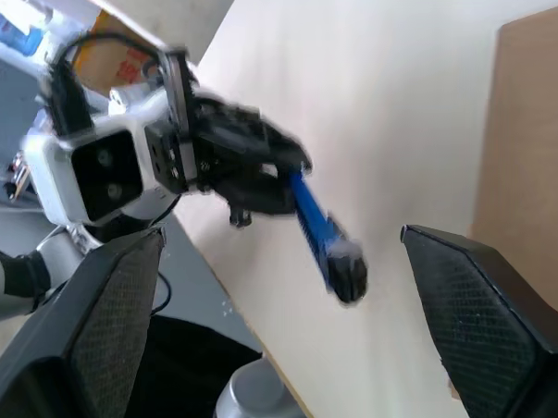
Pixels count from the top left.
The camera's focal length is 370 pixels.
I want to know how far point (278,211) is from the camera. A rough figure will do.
~7 in
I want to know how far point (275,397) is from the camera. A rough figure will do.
~14 in
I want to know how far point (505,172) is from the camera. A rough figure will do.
~5 in
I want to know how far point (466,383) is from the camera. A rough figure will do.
~3 in
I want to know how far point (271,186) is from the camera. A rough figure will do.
~7 in
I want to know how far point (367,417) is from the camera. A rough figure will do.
~8 in
